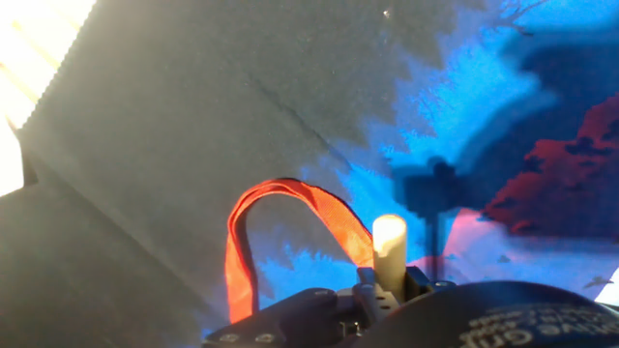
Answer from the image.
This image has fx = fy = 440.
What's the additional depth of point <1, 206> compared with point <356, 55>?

Point <1, 206> sits 0.129 meters further back.

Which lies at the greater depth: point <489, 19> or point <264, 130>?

Farther: point <264, 130>

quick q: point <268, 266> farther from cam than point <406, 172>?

yes

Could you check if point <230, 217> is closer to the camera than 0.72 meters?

yes

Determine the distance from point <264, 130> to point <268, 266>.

It's about 0.130 meters.

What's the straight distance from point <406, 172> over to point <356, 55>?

About 0.101 meters apart.

